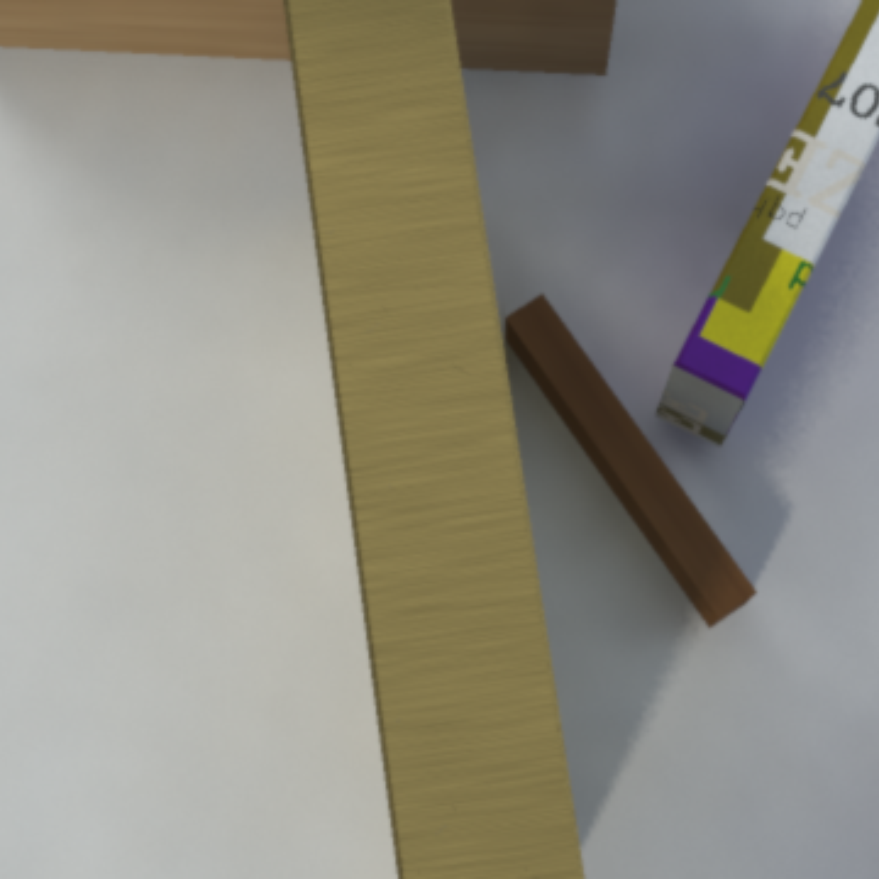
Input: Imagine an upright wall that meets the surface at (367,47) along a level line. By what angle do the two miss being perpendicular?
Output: 0°
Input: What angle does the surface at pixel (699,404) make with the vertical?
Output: 0°
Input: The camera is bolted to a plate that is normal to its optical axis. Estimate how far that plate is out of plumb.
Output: 77°
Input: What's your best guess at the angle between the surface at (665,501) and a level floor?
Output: 0°
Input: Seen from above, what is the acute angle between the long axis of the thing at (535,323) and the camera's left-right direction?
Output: 56°
